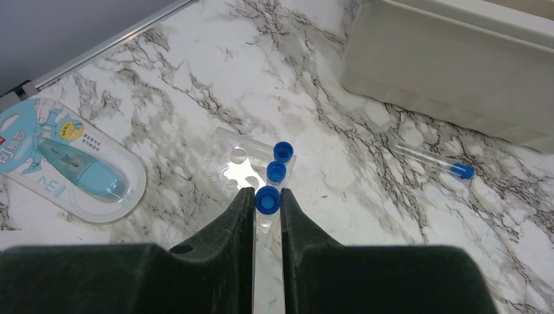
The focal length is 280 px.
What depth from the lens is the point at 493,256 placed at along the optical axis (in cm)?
26.0

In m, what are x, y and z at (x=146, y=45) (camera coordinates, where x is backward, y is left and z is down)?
(-0.317, 0.149, -0.128)

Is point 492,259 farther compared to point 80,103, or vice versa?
point 80,103

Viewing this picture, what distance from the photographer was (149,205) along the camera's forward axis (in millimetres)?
257

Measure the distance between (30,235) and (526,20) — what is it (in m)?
0.398

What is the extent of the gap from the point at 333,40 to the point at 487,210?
0.244 metres

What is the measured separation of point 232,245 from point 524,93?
0.259 meters

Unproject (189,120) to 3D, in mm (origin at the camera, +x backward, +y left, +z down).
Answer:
(-289, 91, -40)

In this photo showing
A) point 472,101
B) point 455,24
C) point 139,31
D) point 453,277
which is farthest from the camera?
point 139,31

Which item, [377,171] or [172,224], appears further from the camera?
[377,171]

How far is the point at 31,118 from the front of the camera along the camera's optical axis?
0.277 m

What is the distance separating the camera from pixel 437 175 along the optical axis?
28.5 cm

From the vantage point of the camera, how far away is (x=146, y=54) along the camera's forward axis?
0.313 meters

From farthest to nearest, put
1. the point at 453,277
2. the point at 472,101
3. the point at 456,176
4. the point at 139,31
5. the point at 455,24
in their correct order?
the point at 139,31 > the point at 456,176 > the point at 472,101 > the point at 455,24 > the point at 453,277

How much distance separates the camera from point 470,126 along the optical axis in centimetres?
29.2

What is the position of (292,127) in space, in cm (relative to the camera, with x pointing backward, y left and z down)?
(-29.3, -1.4, -3.2)

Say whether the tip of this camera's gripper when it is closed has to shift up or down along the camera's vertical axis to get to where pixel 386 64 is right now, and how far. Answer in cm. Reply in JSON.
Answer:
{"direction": "up", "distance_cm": 10.0}

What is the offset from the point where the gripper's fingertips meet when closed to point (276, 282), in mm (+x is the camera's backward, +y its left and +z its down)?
(-93, -3, 87)

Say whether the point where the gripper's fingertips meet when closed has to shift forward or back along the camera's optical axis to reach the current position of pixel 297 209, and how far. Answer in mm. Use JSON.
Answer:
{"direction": "back", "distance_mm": 39}

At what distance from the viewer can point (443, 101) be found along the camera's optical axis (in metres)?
0.264

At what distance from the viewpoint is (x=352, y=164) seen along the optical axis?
283 mm

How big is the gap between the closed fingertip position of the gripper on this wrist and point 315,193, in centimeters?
12.9

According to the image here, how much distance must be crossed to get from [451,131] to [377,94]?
92 mm

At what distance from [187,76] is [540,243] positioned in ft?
1.279

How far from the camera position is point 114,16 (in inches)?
13.20

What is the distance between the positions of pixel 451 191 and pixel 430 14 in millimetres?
180
